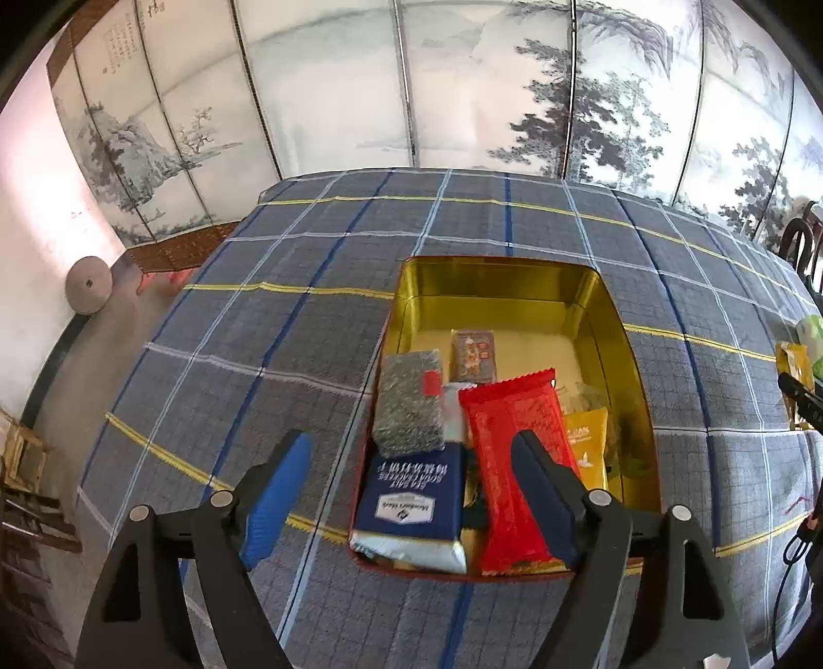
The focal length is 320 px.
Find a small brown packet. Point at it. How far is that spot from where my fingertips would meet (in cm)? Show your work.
Where the fingertips would meet: at (409, 432), depth ≈ 13.1 cm
Small brown packet: at (473, 355), depth ≈ 22.7 cm
Forward = object depth - fingertip depth = 22.7 - 13.1 = 9.6 cm
Right of the fingertips ≈ 4.6 cm
Down from the fingertips ≈ -3.0 cm
Total distance = √(forward² + right² + down²) = √(9.6² + 4.6² + (-3.0)²) = 11.1 cm
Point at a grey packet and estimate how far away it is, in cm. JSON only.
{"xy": [409, 402], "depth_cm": 16.7}
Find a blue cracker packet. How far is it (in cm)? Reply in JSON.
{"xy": [412, 499], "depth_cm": 15.0}
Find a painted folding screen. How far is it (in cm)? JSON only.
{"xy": [412, 88], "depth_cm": 71.6}
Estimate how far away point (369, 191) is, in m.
0.472
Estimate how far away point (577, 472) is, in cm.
14.3
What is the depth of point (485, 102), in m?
0.703
